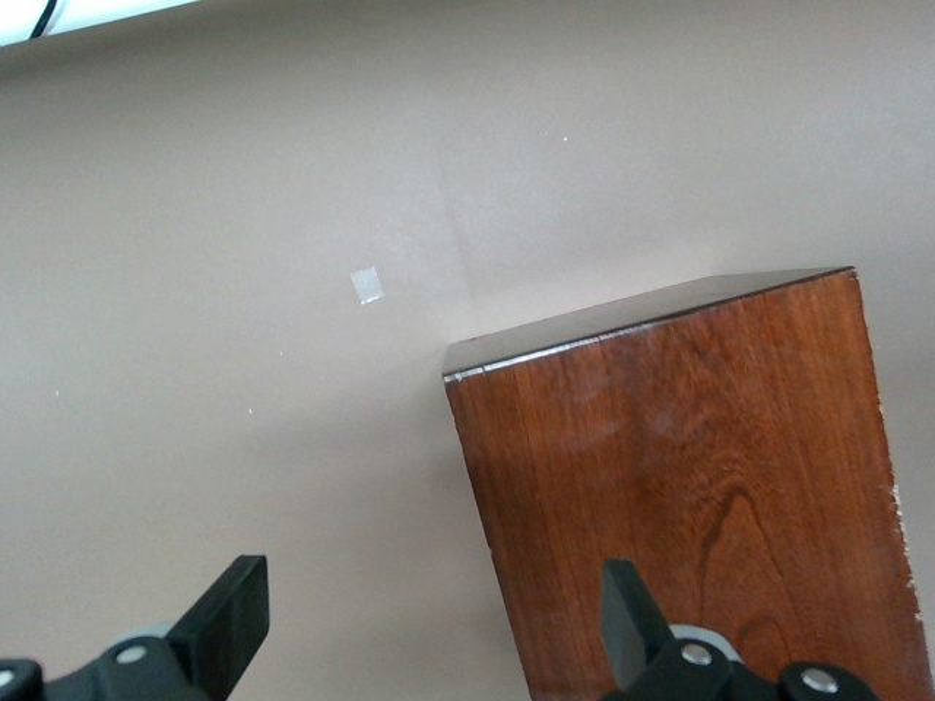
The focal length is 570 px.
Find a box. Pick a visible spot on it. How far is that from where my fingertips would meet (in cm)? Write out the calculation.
Where the fingertips would meet: at (436, 570), depth ≈ 16.4 cm
Box: at (703, 484), depth ≈ 34.5 cm
Ahead = object depth - fingertip depth = 34.5 - 16.4 = 18.1 cm
Right of the fingertips ≈ 15.2 cm
Down from the fingertips ≈ 1.6 cm
Total distance = sqrt(ahead^2 + right^2 + down^2) = sqrt(18.1^2 + 15.2^2 + 1.6^2) = 23.7 cm
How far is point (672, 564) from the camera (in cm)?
34.9
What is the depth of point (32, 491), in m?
0.546
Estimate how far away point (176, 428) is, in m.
0.543
